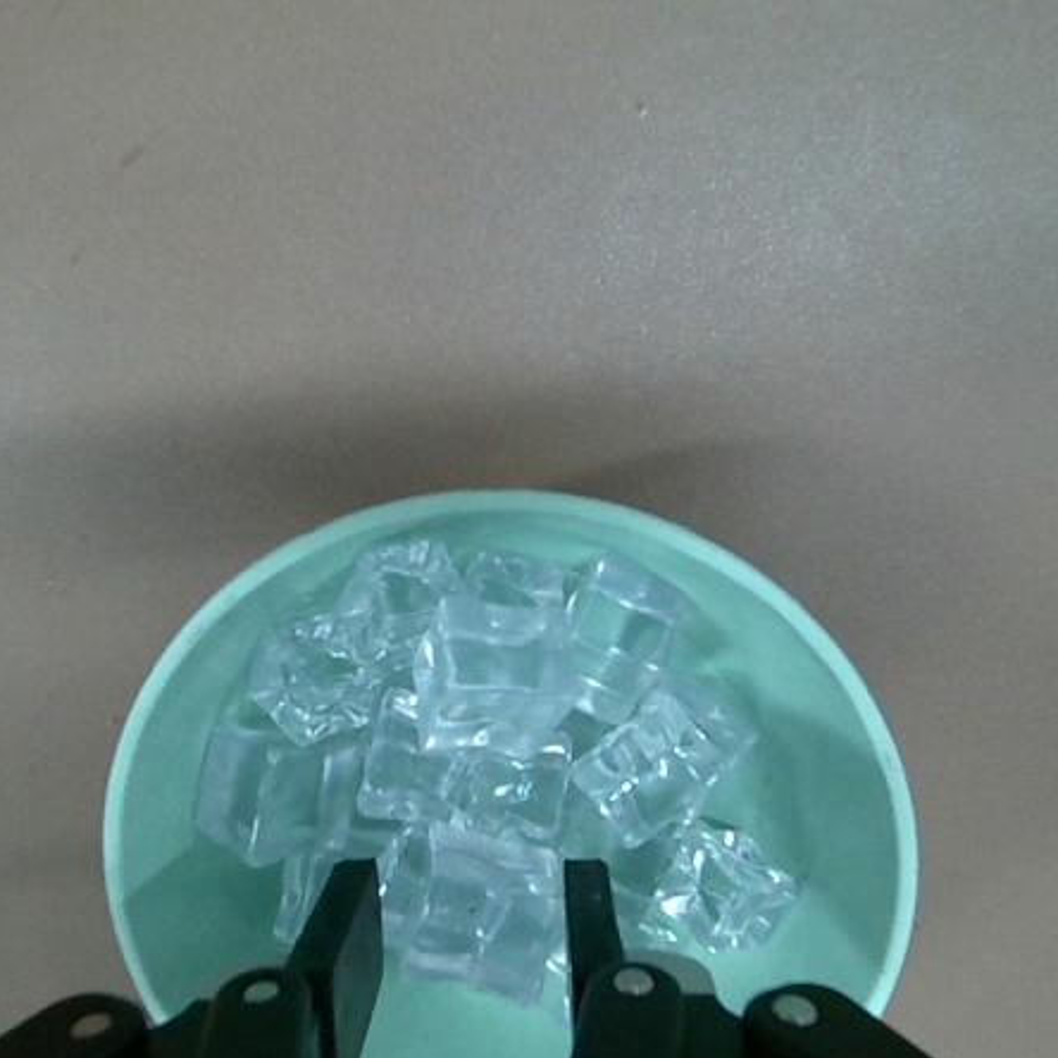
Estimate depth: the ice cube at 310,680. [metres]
0.173
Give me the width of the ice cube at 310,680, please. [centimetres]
2.1
